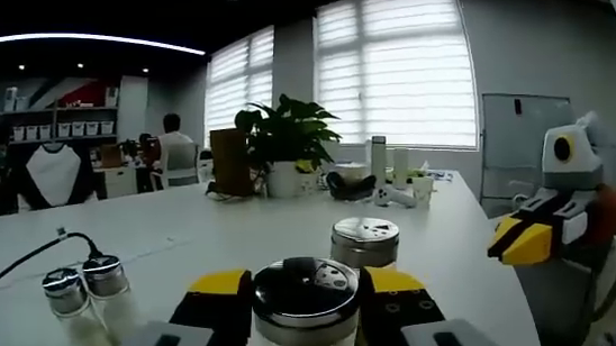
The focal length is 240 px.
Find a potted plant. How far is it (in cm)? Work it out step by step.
Position in the image: (286, 135)
Edge pixels: (250, 159), (328, 128)
Size in the image = √((328 − 250)² + (159 − 128)²) = 84 px
True size ≈ 29.3 cm
Distance = focal length × true size / size in the image = 240 × 29.3 / 84 = 83.7 cm
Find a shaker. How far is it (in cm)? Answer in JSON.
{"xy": [306, 296], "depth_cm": 9.3}
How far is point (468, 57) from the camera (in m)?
1.65
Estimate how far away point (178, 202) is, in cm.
71.3
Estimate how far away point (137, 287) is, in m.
0.23
